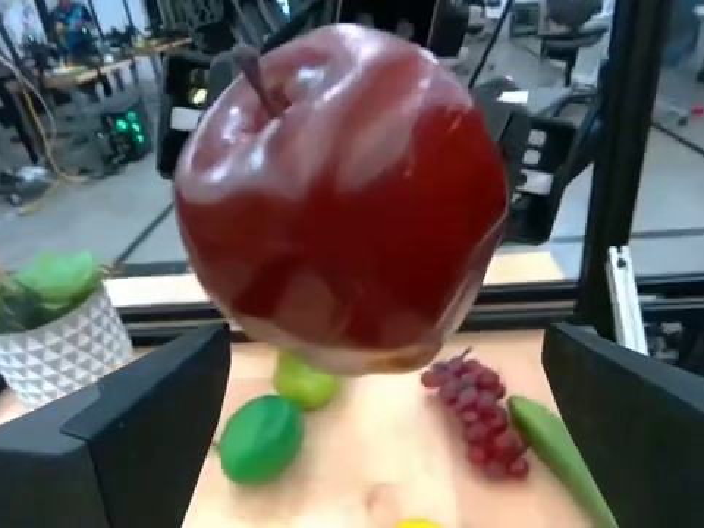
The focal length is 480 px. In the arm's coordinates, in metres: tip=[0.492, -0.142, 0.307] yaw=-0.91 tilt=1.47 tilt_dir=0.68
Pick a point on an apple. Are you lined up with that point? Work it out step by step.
Apple: pixel (339, 191)
Going straight down, the gripper lands at: (386, 351)
Gap right in the picture ≈ -0.006 m
Gap up in the picture ≈ -0.006 m, after correcting for the viewing angle (in raw pixels, the point is above the landing spot)
Picture right, in the arm's axes = (cos(yaw), sin(yaw)) = (cos(-0.91), sin(-0.91)) = (0.614, -0.790)
Picture up, in the arm's axes = (-sin(yaw), cos(yaw)) = (0.790, 0.614)
Move = gap right * picture right + gap up * picture up = -0.006 * (0.614, -0.790) + (-0.006) * (0.790, 0.614) = (-0.008, 0.001) m
Target = tip + move = (0.492, -0.142) + (-0.008, 0.001) = (0.484, -0.141) m
Length of the move = sqrt((-0.008)^2 + 0.001^2) = 0.008 m
Lined up (within 0.02 m)? 0.008 < 0.02, so yes
